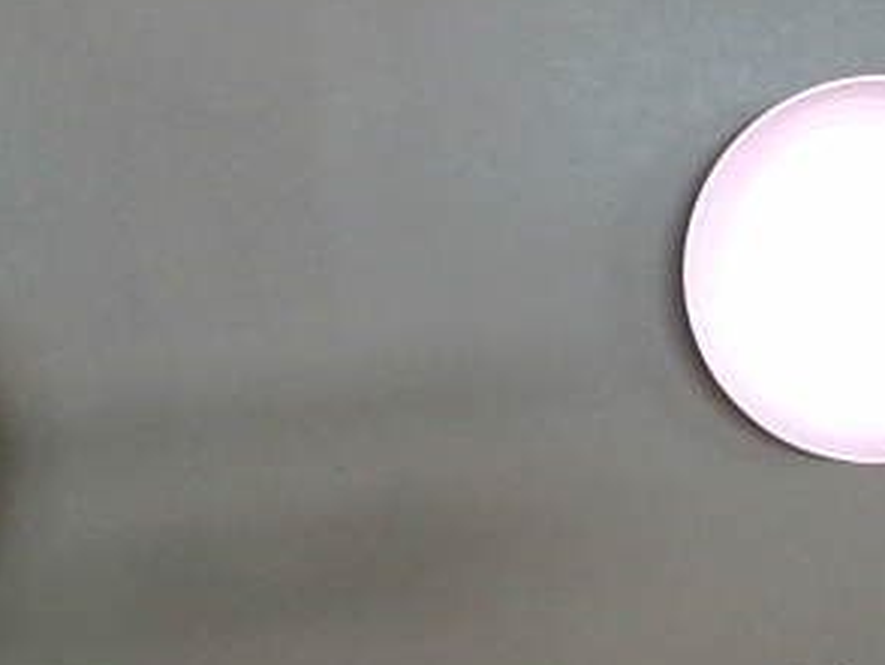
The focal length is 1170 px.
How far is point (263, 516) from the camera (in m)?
0.630
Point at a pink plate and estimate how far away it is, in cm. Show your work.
Pixel: (877, 266)
Edge pixels: (878, 76), (878, 461)
Size in the image = 461 - 76 = 385 px
Physical size ≈ 19.9 cm
Distance from the camera = focal length · physical size / size in the image = 1170 · 19.9 / 385 = 60.5 cm
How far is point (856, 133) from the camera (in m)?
0.605
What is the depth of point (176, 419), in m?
0.629
